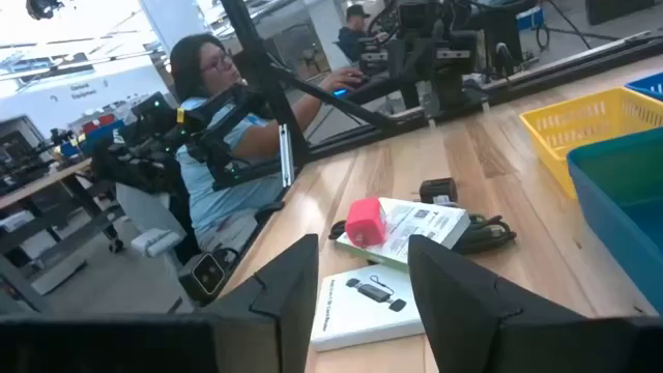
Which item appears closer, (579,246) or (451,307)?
(451,307)

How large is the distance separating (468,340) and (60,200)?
126.52 inches

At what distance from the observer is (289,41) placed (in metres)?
4.231

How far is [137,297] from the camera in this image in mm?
2079

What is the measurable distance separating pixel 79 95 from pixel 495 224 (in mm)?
4391

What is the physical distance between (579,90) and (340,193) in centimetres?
44.9

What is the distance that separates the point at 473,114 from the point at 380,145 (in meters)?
0.195

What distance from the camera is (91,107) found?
3.596 meters

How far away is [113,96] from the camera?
3733 mm

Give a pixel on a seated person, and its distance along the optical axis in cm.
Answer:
(256, 141), 90.5 cm

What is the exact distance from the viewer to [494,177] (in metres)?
0.442

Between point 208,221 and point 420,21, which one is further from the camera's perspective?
point 208,221

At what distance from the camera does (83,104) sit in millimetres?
3547

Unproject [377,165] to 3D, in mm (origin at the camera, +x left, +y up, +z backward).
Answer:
(-83, 44, -635)

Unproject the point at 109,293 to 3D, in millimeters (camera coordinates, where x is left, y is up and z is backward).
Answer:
(1536, -721, -2289)

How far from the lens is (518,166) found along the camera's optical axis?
44.2cm

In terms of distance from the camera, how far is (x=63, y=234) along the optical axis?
8.982 ft

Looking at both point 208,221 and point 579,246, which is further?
point 208,221
